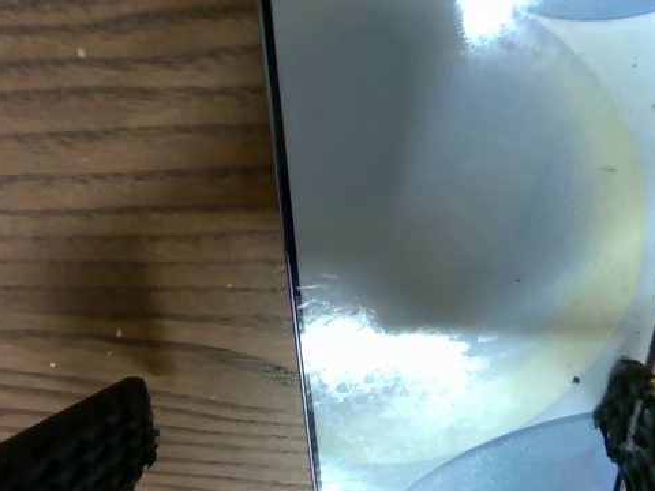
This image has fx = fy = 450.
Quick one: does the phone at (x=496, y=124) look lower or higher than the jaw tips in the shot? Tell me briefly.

The phone at (x=496, y=124) is higher in the shot.

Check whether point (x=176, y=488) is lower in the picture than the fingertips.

Yes.

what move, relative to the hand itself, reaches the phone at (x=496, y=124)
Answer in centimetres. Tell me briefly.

It's 2.5 centimetres to the right, 5.6 centimetres up and 1.4 centimetres forward.

